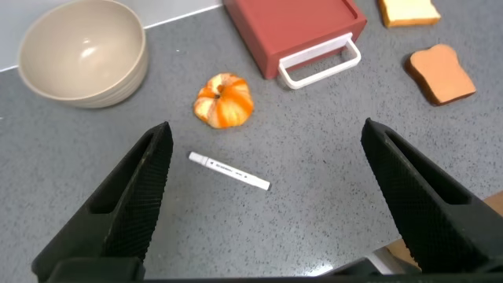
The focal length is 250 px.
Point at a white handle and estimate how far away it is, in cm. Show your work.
Pixel: (304, 55)
Endpoints: (313, 46), (325, 77)
Span in pixels = √((325 − 313)² + (77 − 46)²) = 33 px
Actual span ≈ 6.0 cm
Depth = focal length × actual span / span in pixels = 250 × 6.0 / 33 = 45.5 cm
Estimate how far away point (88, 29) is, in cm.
46.1
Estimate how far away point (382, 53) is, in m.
0.515
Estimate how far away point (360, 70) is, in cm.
50.3
